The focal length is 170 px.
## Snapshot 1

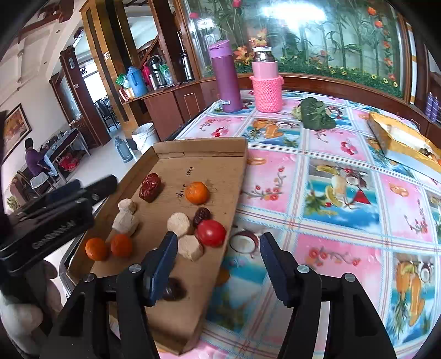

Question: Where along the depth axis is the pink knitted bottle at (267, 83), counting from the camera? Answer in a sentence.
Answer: The pink knitted bottle at (267, 83) is at a depth of 34.9 centimeters.

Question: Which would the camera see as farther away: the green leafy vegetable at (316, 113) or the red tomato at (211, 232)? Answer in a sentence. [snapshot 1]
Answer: Ranking the green leafy vegetable at (316, 113) and the red tomato at (211, 232) by depth, the farther comes out as the green leafy vegetable.

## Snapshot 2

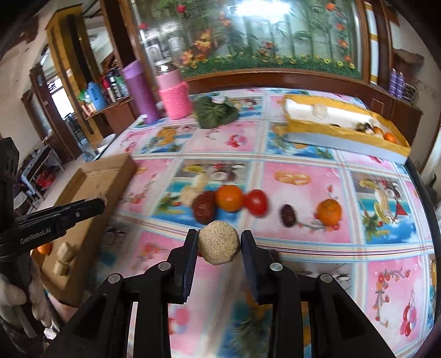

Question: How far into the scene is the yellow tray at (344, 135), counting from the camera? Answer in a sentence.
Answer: The distance between the lens and the yellow tray at (344, 135) is 21.7 centimeters.

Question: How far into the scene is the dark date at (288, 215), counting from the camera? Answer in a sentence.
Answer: From where the picture was taken, the dark date at (288, 215) is about 17.5 centimeters away.

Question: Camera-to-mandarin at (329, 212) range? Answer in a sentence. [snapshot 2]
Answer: Looking through the camera, the mandarin at (329, 212) is about 15.4 centimeters away.

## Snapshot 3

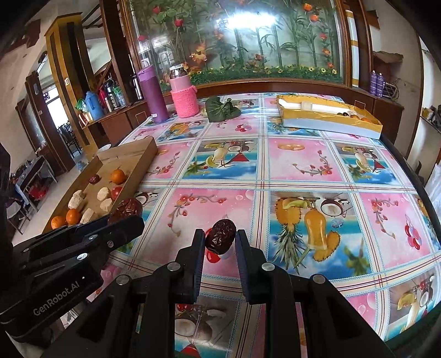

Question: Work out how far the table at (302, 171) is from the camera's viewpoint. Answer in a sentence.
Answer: The estimated depth of the table at (302, 171) from the camera is 24.5 centimeters.

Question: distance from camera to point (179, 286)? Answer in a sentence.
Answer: Point (179, 286) is at a depth of 6.8 centimeters.

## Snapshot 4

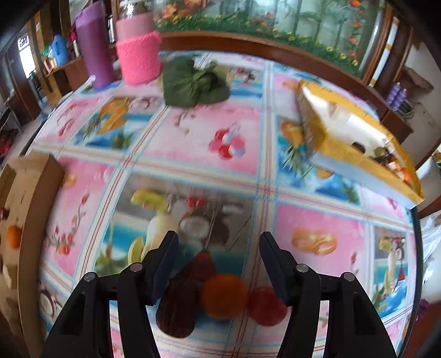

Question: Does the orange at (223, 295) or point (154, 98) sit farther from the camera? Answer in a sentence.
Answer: For the orange at (223, 295) versus point (154, 98), the deeper object is point (154, 98).

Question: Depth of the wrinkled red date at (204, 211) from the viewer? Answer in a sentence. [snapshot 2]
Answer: The photo places the wrinkled red date at (204, 211) at a depth of 19.3 centimeters.

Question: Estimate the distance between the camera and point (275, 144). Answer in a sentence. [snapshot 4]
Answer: In camera coordinates, point (275, 144) has a depth of 18.7 centimeters.

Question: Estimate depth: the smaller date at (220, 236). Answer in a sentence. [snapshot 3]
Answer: The camera sees the smaller date at (220, 236) at a depth of 11.4 centimeters.

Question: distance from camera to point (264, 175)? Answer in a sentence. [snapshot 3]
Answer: The depth at point (264, 175) is 25.3 centimeters.

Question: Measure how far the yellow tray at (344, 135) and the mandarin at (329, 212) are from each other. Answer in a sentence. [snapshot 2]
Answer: A straight line from the yellow tray at (344, 135) to the mandarin at (329, 212) would be 16.2 centimeters long.

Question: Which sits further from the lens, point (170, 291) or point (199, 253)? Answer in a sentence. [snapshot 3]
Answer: Of point (199, 253) and point (170, 291), the one farther from the camera is point (199, 253).

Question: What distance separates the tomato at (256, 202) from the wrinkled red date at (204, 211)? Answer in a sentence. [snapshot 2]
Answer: The distance of the tomato at (256, 202) from the wrinkled red date at (204, 211) is about 6.0 centimeters.

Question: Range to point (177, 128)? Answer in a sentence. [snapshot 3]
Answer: Looking through the camera, point (177, 128) is about 47.1 centimeters away.

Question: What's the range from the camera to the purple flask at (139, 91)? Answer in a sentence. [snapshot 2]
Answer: The purple flask at (139, 91) lies at roughly 41.0 centimeters from the camera.

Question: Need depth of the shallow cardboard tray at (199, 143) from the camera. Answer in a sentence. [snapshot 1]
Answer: In camera coordinates, the shallow cardboard tray at (199, 143) has a depth of 30.1 centimeters.

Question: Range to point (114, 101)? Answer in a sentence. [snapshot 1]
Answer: The camera sees point (114, 101) at a depth of 170.3 centimeters.

